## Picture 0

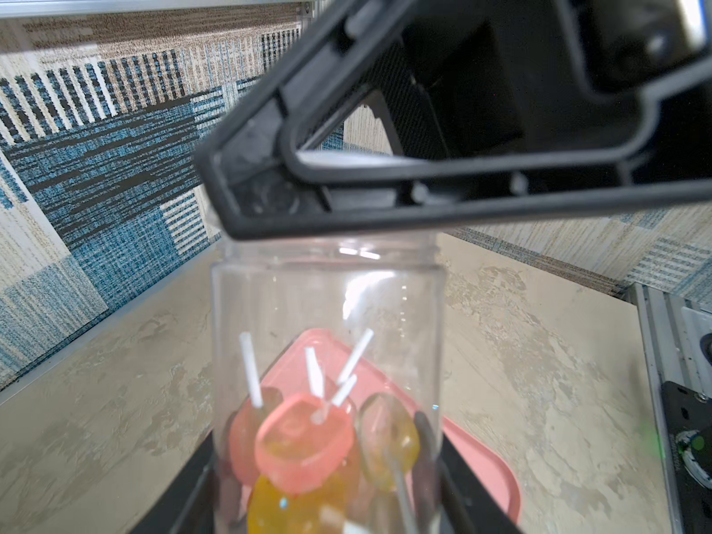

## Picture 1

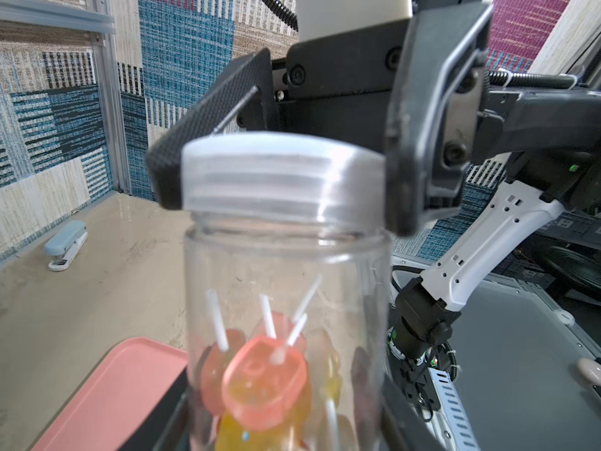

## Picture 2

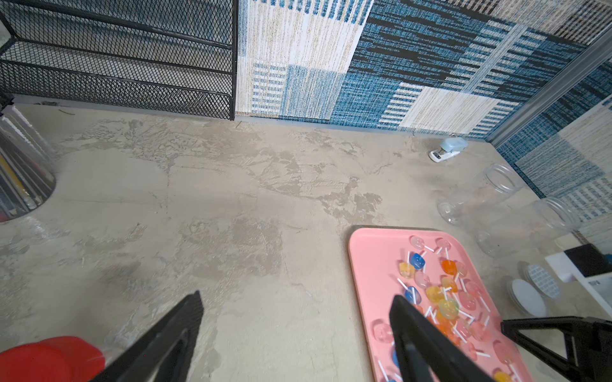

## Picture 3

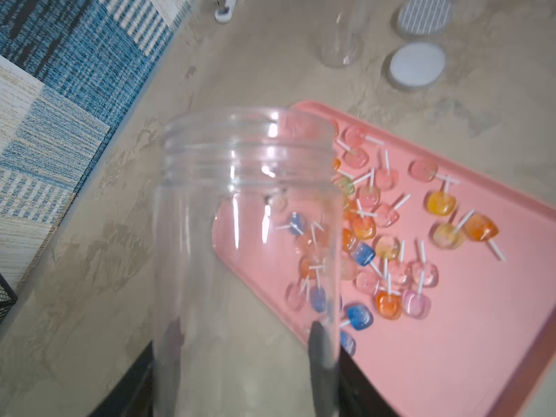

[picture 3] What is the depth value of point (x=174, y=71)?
approximately 37.7 cm
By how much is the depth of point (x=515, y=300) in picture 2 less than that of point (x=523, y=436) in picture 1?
8.2 cm
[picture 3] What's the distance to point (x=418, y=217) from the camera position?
approximately 25.7 cm
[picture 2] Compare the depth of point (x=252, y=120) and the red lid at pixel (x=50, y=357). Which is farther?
point (x=252, y=120)
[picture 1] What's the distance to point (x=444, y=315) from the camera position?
approximately 40.1 cm
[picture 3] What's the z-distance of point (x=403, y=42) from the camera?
approximately 30.2 cm
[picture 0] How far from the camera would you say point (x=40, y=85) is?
approximately 30.2 cm
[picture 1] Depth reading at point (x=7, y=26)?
approximately 36.9 cm
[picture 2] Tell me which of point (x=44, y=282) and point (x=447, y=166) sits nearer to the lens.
point (x=44, y=282)
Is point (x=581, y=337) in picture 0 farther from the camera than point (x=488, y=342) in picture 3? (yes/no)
yes
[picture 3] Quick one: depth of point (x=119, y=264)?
approximately 31.9 cm
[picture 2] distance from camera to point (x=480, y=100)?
approximately 57.0 cm
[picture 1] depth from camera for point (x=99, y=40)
approximately 52.0 cm
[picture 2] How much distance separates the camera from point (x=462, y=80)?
approximately 51.8 cm
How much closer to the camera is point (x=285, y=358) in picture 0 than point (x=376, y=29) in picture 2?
34.4 cm
